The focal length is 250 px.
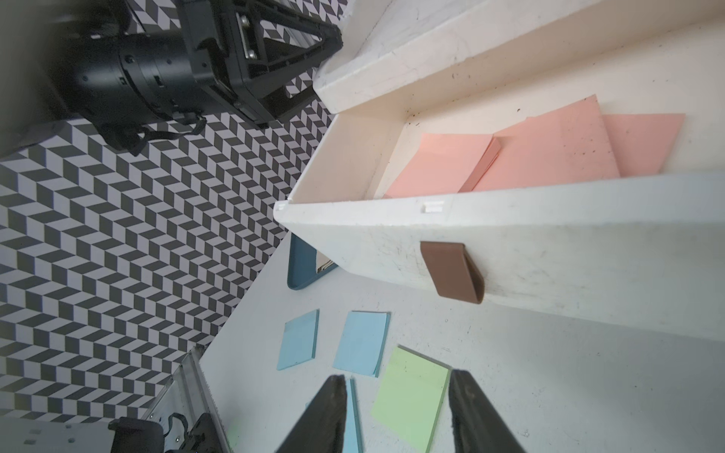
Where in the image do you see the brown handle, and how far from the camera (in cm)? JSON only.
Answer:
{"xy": [451, 270], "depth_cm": 11.1}

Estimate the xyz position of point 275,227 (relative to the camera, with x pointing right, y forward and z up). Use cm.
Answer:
(-28.5, 68.0, 2.5)

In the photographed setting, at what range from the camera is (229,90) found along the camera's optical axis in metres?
0.20

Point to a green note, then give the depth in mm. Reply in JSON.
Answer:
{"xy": [412, 395], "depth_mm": 280}

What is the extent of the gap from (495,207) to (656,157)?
0.326 feet

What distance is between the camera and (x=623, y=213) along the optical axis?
0.07 metres

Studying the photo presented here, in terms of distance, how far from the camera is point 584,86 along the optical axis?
0.499 feet

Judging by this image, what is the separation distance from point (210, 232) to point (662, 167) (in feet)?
2.29

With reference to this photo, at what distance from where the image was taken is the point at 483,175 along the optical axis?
165 mm

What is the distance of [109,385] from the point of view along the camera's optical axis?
1.676 ft

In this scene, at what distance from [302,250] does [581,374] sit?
480 millimetres

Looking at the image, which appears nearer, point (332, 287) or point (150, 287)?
point (332, 287)

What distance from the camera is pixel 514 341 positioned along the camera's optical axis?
256mm

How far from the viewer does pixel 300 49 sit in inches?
8.38

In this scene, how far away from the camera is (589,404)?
20.6 cm

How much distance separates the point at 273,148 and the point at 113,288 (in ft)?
1.37

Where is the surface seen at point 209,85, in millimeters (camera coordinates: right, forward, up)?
(-125, 183, 103)

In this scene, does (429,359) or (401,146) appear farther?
(429,359)

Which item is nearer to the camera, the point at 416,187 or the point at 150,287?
the point at 416,187
